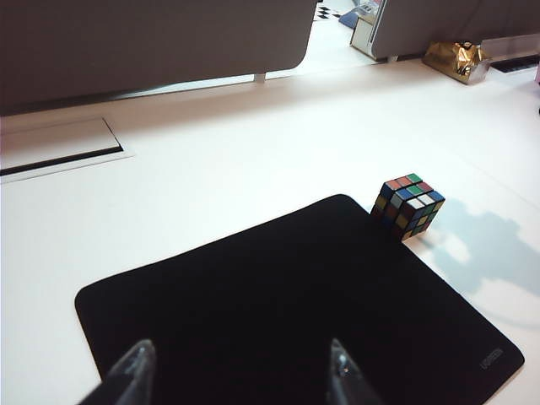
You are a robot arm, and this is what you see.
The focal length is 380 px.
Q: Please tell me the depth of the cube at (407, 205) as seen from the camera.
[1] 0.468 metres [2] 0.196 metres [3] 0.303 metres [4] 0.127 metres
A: [1] 0.468 metres
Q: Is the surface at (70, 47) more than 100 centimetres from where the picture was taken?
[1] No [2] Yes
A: [1] No
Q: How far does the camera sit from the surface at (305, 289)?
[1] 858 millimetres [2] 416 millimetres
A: [2] 416 millimetres
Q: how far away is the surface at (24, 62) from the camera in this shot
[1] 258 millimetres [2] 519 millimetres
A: [2] 519 millimetres
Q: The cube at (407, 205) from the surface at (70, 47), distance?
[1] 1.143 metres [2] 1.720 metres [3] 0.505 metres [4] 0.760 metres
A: [3] 0.505 metres
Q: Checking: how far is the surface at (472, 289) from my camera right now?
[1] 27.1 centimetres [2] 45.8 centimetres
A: [2] 45.8 centimetres
